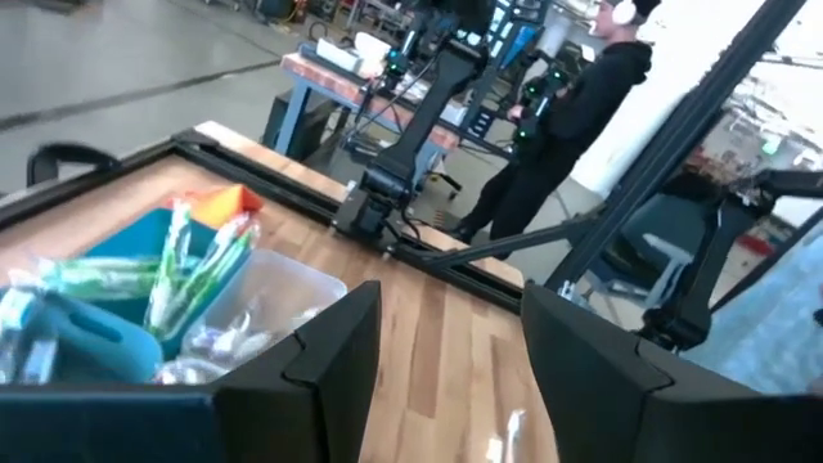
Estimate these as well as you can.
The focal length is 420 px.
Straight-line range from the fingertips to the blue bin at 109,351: 0.383 meters.
